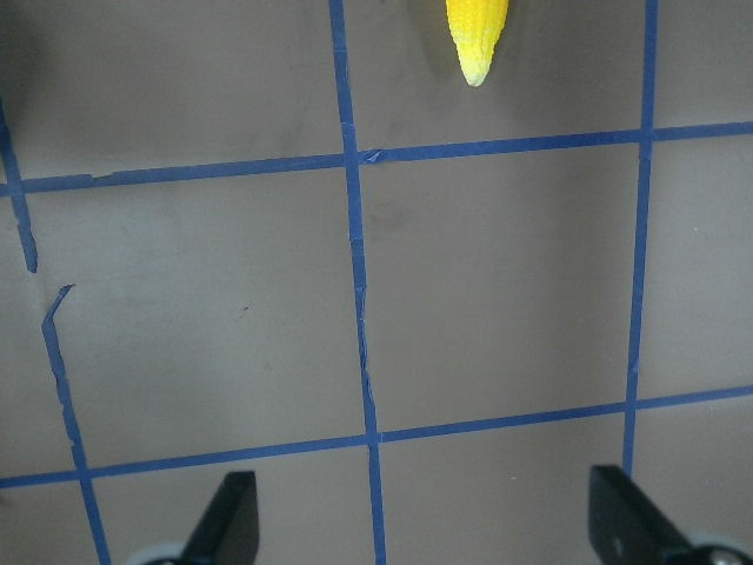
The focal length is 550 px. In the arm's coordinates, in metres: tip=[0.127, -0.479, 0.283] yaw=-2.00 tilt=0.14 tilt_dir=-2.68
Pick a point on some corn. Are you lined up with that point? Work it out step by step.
Corn: at (477, 20)
Spot straight below the gripper: (356, 288)
Gap right in the image ≈ 0.083 m
Gap up in the image ≈ 0.189 m
Image right, in the arm's axes = (cos(yaw), sin(yaw)) = (cos(-2.00), sin(-2.00)) = (-0.416, -0.909)
Image up, in the arm's axes = (-sin(yaw), cos(yaw)) = (0.909, -0.416)
Move = gap right × image right + gap up × image up = 0.083 × (-0.416, -0.909) + 0.189 × (0.909, -0.416) = (0.137, -0.154) m
Goal = tip + move = (0.127, -0.479) + (0.137, -0.154) = (0.264, -0.633) m
Length of the move = √(0.137² + (-0.154)²) = 0.206 m
Lined up (within 0.02 m)? 0.206 ≥ 0.02, so no
